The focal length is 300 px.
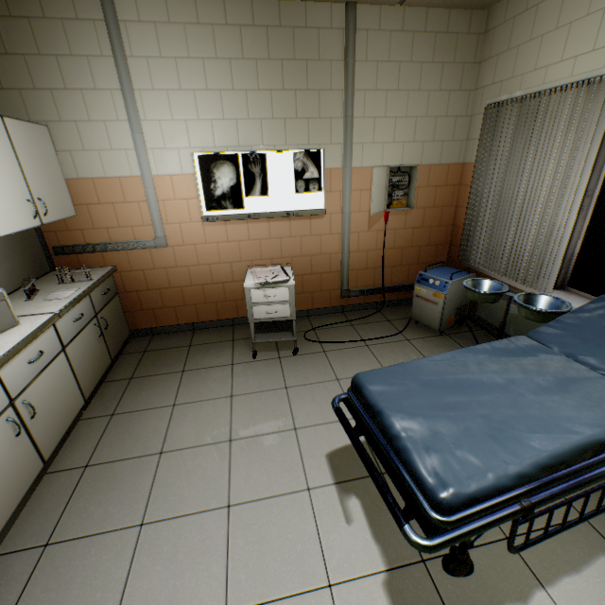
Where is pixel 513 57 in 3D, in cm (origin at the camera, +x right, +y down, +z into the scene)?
(204, -236, 291)

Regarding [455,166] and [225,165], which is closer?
[225,165]

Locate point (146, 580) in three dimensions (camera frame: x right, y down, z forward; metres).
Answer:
(-0.79, 1.41, 1.53)

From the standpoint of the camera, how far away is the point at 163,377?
9.96 ft

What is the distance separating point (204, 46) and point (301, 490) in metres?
3.81

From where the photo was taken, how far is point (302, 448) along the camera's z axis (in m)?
2.22

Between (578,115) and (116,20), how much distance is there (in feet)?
12.7

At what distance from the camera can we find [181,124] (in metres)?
3.03

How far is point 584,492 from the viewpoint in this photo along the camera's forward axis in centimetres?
134

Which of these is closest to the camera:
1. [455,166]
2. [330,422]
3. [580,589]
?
[580,589]

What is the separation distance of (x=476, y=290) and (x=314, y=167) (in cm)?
209

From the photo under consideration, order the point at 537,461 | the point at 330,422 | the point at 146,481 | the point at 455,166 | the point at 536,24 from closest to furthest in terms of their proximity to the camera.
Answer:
the point at 537,461 → the point at 146,481 → the point at 330,422 → the point at 536,24 → the point at 455,166

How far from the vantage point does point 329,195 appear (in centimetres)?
358

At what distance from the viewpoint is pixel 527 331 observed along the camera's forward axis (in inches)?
116

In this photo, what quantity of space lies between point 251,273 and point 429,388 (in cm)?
217

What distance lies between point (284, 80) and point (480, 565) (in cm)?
403

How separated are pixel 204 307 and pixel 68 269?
147 centimetres

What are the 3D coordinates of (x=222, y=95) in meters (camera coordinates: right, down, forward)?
(-0.79, -2.06, 3.00)

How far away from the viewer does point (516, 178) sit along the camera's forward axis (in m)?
2.88

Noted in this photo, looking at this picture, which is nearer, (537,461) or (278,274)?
(537,461)

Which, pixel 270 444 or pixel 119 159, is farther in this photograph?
pixel 119 159

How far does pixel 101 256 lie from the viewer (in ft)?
11.1

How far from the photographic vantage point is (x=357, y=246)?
391 centimetres
